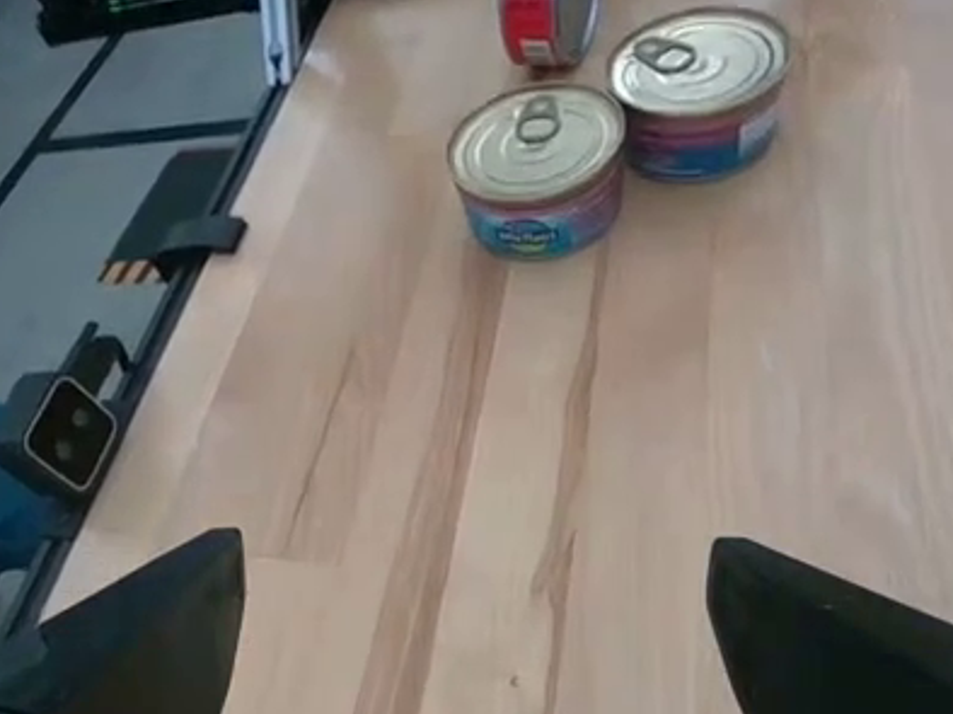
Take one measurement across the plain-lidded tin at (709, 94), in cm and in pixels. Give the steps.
True size ≈ 7.4 cm
Edges: (613, 94), (777, 94)
Size in the image = 777 - 613 = 164 px
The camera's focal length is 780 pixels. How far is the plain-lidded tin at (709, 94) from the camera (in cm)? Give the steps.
Distance from the camera = focal length · true size / size in the image = 780 · 7.4 / 164 = 35.2 cm
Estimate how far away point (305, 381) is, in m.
0.385
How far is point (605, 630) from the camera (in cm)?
27.8
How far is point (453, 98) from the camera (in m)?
0.485
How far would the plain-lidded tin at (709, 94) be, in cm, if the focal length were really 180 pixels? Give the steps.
Distance from the camera = focal length · true size / size in the image = 180 · 7.4 / 164 = 8.1 cm
